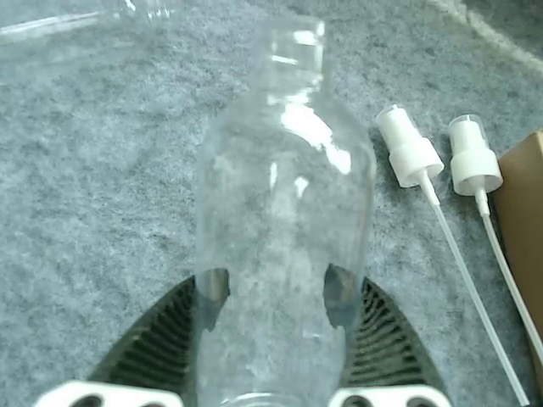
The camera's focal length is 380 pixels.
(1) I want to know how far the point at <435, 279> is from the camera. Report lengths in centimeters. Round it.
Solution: 19
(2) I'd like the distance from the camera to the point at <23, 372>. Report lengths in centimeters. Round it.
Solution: 15
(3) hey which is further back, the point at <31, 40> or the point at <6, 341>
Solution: point at <31, 40>
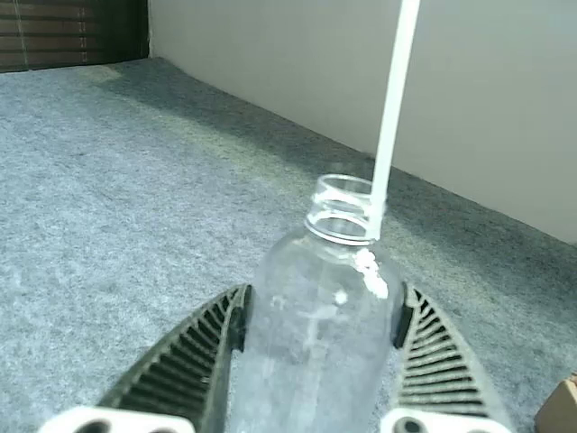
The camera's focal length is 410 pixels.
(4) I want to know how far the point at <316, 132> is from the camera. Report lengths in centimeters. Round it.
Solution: 55
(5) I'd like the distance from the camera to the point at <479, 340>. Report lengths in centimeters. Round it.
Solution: 29
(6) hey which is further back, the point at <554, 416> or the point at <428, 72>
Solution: point at <428, 72>
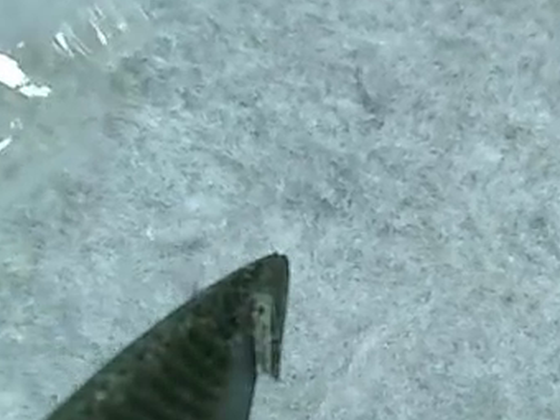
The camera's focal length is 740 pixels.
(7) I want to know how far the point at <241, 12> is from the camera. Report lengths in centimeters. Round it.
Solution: 18
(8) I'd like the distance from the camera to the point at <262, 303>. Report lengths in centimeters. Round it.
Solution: 11
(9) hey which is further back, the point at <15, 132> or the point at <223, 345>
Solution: point at <15, 132>
